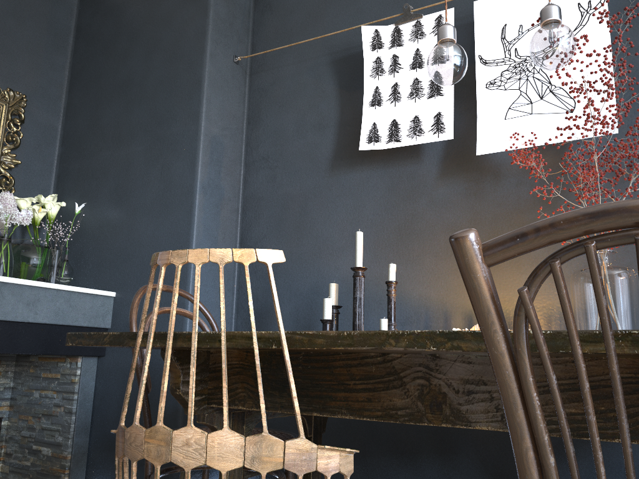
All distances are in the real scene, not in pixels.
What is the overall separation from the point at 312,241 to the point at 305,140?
494 millimetres

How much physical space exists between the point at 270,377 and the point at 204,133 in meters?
1.60

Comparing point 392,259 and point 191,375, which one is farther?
point 392,259

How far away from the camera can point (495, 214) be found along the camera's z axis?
2055 mm

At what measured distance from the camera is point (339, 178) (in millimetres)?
2450

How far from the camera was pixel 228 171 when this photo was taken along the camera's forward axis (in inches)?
105

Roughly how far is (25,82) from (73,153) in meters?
0.45

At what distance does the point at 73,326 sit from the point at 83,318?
0.05 m

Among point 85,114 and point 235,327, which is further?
point 85,114

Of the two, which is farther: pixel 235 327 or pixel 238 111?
pixel 238 111

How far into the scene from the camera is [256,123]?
277cm

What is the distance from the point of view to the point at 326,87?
2.58 metres

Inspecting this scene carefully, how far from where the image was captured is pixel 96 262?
276 centimetres

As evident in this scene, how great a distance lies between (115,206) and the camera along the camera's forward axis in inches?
109

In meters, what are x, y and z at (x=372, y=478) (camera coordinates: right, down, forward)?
(0.20, 0.88, 2.12)

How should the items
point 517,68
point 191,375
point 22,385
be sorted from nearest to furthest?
point 191,375 → point 517,68 → point 22,385

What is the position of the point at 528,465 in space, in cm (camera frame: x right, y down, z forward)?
(21, 21, 55)

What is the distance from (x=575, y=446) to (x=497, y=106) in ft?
3.93

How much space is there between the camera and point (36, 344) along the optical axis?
2317 mm

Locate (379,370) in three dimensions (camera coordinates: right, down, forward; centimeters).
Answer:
(12, 24, 111)

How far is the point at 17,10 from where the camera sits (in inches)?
117

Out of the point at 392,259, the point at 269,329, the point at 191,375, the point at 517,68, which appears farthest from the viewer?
the point at 269,329

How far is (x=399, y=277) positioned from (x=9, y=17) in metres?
2.49
